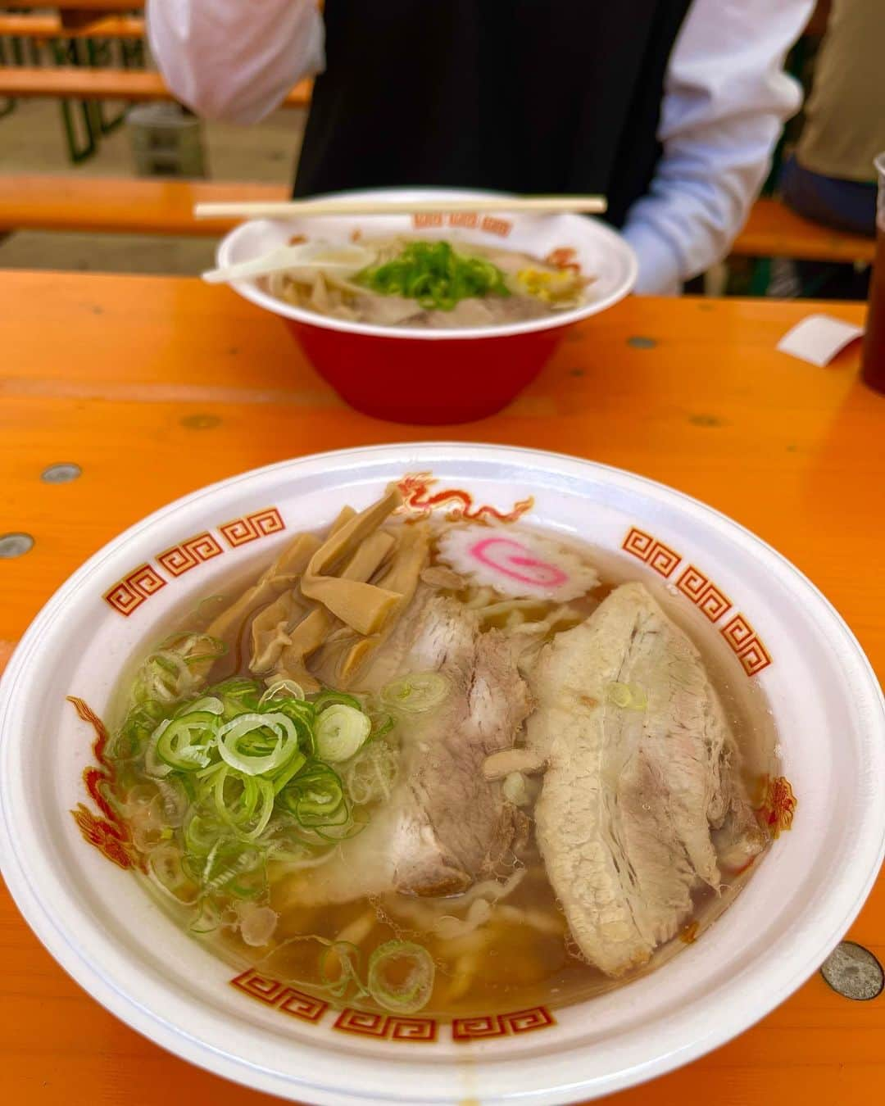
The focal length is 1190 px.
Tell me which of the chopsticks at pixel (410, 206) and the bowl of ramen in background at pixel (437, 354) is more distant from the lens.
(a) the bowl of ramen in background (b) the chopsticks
b

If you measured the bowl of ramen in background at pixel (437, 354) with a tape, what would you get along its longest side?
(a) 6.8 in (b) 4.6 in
a

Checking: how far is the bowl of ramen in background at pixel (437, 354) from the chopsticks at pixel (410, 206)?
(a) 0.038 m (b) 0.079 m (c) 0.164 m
c

